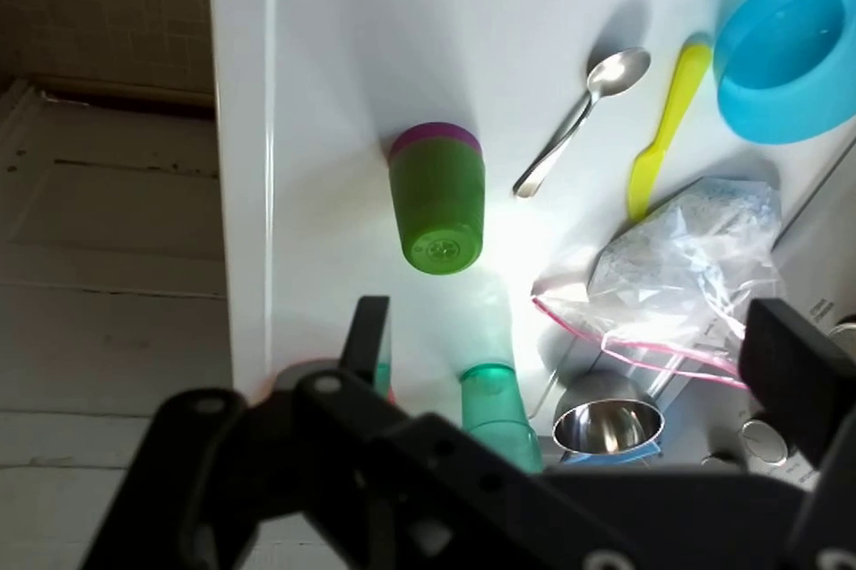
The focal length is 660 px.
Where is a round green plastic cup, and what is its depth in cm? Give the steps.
Position in the image: (436, 151)
Edges: (432, 122), (445, 274)
Span in the image = sqrt((445 - 432)^2 + (274 - 122)^2) = 153 px
True span ≈ 11.7 cm
Depth = focal length * true span / span in the image = 660 * 11.7 / 153 = 50.5 cm
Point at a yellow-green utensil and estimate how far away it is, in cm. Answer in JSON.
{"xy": [696, 57], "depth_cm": 47.1}
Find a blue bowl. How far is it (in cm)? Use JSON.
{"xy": [811, 39], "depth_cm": 47.3}
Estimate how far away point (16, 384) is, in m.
1.026
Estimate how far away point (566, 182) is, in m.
0.554
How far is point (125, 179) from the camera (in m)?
1.414
